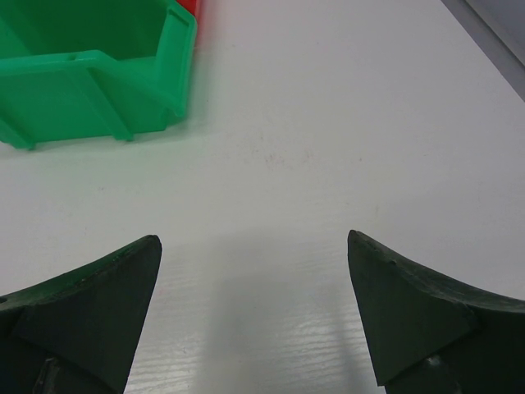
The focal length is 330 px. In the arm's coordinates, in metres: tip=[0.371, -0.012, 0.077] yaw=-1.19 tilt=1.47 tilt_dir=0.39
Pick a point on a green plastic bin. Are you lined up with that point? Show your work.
Green plastic bin: pixel (92, 67)
Spot straight below the gripper: (267, 287)
Offset right in the picture: about -0.104 m
Offset up in the picture: about 0.122 m
Picture right, in the arm's axes = (cos(yaw), sin(yaw)) = (cos(-1.19), sin(-1.19)) = (0.372, -0.928)
Picture up, in the arm's axes = (-sin(yaw), cos(yaw)) = (0.928, 0.372)
Move = offset right * picture right + offset up * picture up = -0.104 * (0.372, -0.928) + 0.122 * (0.928, 0.372) = (0.075, 0.142) m
Target = tip + move = (0.371, -0.012) + (0.075, 0.142) = (0.446, 0.130) m
Distance to move = sqrt(0.075^2 + 0.142^2) = 0.161 m
Lined up (within 0.02 m)? 0.161 >= 0.02, so no
